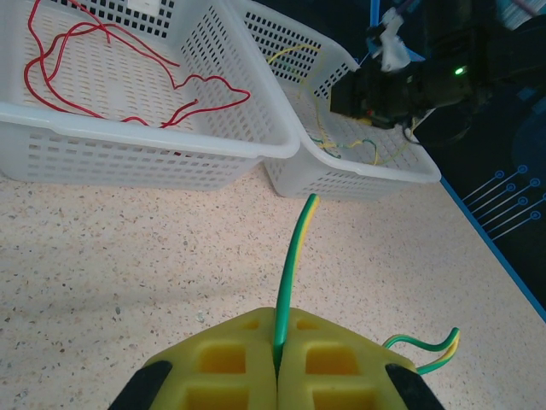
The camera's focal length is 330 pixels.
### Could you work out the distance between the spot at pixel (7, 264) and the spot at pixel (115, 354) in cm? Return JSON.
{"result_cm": 9.6}

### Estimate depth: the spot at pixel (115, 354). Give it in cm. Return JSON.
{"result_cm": 22.5}

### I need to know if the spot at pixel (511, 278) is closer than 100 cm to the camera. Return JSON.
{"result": true}

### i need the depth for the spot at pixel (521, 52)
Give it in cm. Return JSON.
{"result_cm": 28.8}

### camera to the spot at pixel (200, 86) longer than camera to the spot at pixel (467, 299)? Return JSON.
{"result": false}

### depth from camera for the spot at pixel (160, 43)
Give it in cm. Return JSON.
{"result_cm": 48.2}

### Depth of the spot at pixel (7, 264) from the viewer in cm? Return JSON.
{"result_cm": 22.4}

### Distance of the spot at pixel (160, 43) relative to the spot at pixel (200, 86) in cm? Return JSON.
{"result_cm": 11.9}

